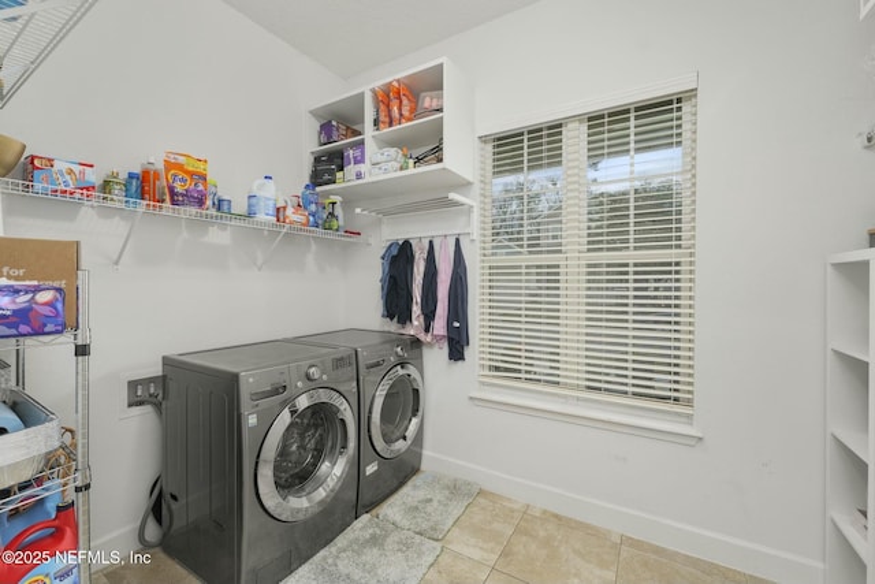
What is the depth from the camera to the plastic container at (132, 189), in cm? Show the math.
Edge pixels: (132, 171), (132, 207)
Actual size across the line of sight ≈ 15.6 cm
Apparent size = 207 - 171 = 36 px
Focal length ≈ 380 px
Distance from the camera = focal length * actual size / apparent size = 380 * 15.6 / 36 = 164.7 cm
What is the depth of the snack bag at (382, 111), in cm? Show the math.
Edge pixels: (380, 87), (384, 129)
Actual size across the line of sight ≈ 25.4 cm
Apparent size = sqrt((384 - 380)^2 + (129 - 87)^2) = 42 px
Distance from the camera = focal length * actual size / apparent size = 380 * 25.4 / 42 = 229.8 cm
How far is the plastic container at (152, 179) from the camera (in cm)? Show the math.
Edge pixels: (150, 160), (151, 203)
Actual size across the line of sight ≈ 19.4 cm
Apparent size = sqrt((151 - 150)^2 + (203 - 160)^2) = 43 px
Distance from the camera = focal length * actual size / apparent size = 380 * 19.4 / 43 = 171.4 cm
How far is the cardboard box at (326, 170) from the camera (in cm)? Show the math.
Edge pixels: (326, 151), (326, 185)
Actual size across the line of sight ≈ 22.5 cm
Apparent size = 185 - 151 = 34 px
Distance from the camera = focal length * actual size / apparent size = 380 * 22.5 / 34 = 251.5 cm
